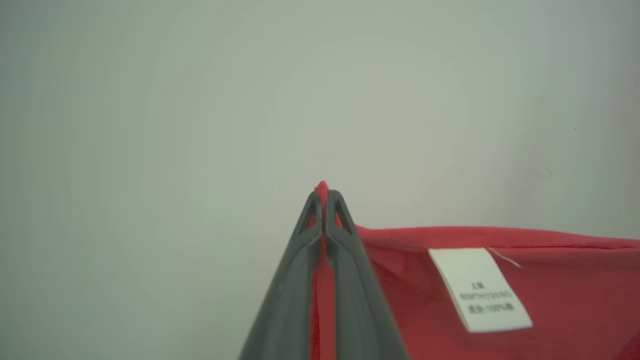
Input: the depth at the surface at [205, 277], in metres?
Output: 0.348 metres, roughly.
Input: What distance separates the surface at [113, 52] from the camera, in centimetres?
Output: 28.0 centimetres.
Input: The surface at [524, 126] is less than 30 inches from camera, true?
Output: yes
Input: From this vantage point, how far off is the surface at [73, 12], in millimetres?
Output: It's 265 millimetres away.
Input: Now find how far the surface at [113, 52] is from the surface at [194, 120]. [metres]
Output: Close to 0.120 metres.
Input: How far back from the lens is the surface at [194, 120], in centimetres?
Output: The camera is 31.2 centimetres from the surface at [194, 120].
